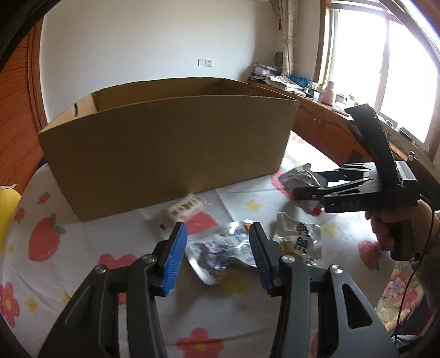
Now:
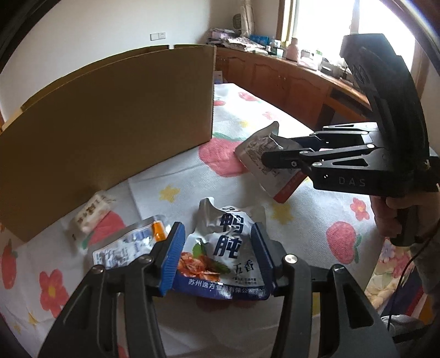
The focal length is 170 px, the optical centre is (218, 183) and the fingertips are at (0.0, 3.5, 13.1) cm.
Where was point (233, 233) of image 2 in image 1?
[305, 236]
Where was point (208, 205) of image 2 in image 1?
[285, 217]
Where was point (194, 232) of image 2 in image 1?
[274, 234]
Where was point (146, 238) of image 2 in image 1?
[243, 234]
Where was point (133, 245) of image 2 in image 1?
[235, 238]
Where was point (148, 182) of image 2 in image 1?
[234, 194]
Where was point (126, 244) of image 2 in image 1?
[225, 237]
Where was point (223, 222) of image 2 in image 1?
[298, 229]
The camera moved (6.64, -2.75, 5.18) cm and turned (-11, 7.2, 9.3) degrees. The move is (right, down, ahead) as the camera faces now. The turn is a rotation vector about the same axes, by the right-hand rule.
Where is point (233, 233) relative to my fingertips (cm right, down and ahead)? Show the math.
In image 1: (305, 236)
Lens distortion: too large to triangulate
Depth by eye ≈ 11.7 cm
Right of the camera ≈ 1.0 cm
Down from the camera ≈ 3.6 cm
From the fingertips = (right, down, depth) - fingertips = (1.0, 3.6, 11.7) - (0.0, 3.5, 13.1) = (1.0, 0.1, -1.4) cm
Between the fingers? yes
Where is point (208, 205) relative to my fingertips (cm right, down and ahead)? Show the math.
In image 1: (285, 217)
Lens distortion: too large to triangulate
Depth by eye ≈ 14.1 cm
Right of the camera = (x - centre x) * depth / focal length = (208 - 218) * 14.1 / 170 = -0.8 cm
Down from the camera = (y - centre y) * depth / focal length = (205 - 183) * 14.1 / 170 = 1.8 cm
From the fingertips = (right, down, depth) - fingertips = (-0.8, 1.8, 14.1) - (0.0, 3.5, 13.1) = (-0.8, -1.7, 1.0) cm
Between the fingers? maybe
